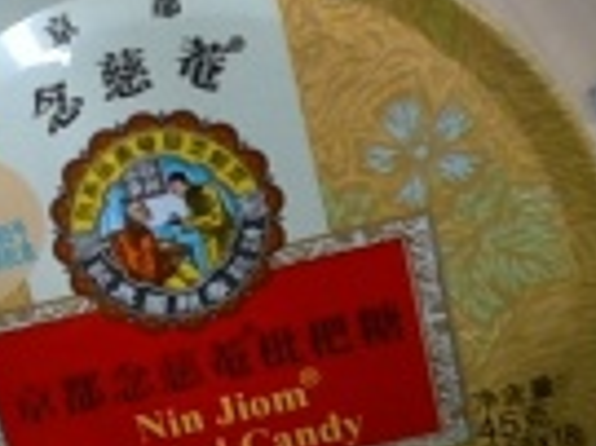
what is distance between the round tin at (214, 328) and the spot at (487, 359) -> That's roughly 0.8 inches.
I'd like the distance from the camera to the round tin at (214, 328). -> 2.7 inches, roughly.
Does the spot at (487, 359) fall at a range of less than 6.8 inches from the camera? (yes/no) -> yes
